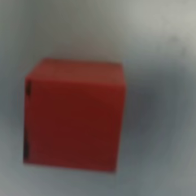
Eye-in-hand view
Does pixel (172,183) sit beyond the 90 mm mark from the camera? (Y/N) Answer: Y
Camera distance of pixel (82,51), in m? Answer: 0.180 m, roughly.
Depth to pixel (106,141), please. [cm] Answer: 14.5 cm from the camera.
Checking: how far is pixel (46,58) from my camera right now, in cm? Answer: It's about 18.3 cm away.
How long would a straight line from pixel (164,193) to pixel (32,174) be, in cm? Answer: Roughly 8.0 cm in a straight line.
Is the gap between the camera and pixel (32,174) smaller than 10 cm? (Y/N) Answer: N
